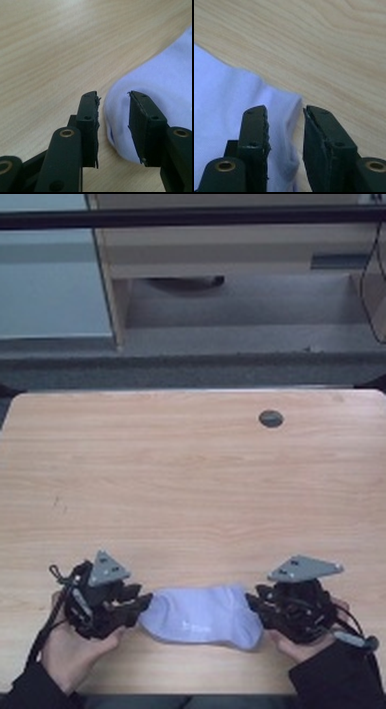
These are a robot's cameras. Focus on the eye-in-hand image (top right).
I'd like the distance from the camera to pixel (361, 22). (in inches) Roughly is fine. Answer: About 8 inches.
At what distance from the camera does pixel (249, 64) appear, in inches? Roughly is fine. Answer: About 7 inches.
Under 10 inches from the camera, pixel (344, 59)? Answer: Yes.
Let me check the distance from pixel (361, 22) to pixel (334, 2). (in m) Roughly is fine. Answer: About 0.03 meters.
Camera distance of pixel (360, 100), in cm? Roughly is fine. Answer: About 16 centimeters.
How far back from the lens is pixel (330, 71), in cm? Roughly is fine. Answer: About 18 centimeters.
